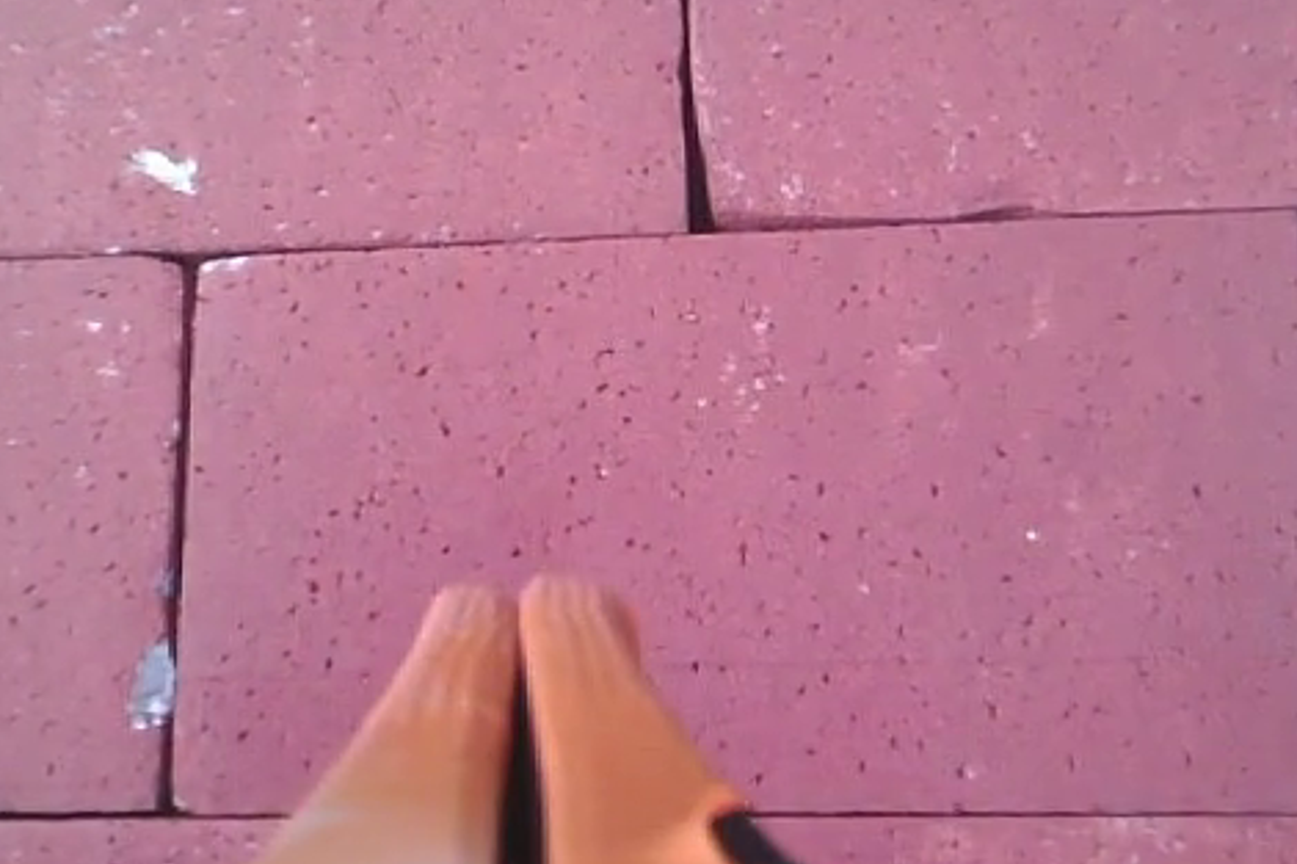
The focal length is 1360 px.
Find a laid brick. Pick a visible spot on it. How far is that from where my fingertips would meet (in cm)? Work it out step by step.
Where the fingertips would meet: pixel (525, 685), depth ≈ 12.0 cm
Laid brick: pixel (967, 512), depth ≈ 27.7 cm
Forward = object depth - fingertip depth = 27.7 - 12.0 = 15.7 cm
Right of the fingertips ≈ 8.9 cm
Down from the fingertips ≈ 0.6 cm
Total distance = √(forward² + right² + down²) = √(15.7² + 8.9² + 0.6²) = 18.1 cm
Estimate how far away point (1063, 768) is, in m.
0.263
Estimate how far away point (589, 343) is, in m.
0.294
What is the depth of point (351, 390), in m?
0.297
